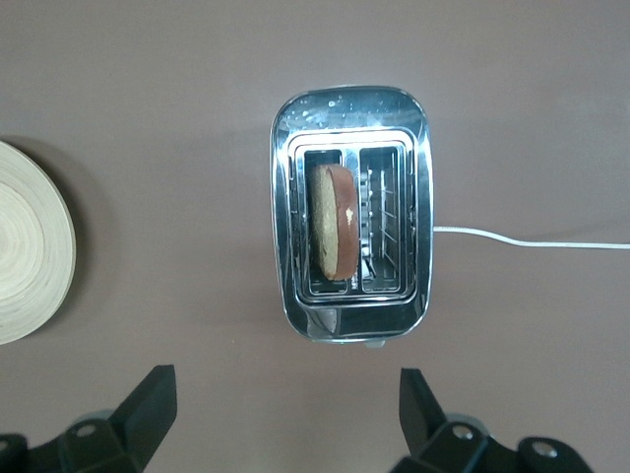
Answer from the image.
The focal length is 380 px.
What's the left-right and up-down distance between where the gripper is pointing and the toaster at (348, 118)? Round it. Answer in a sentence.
The planar move that aligns the end effector with the toaster at (348, 118) is 0.04 m to the right and 0.15 m up.
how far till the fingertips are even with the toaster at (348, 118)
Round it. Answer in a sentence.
Ignoring sideways offset, the toaster at (348, 118) is ahead of the fingertips along the tool axis by 0.21 m.
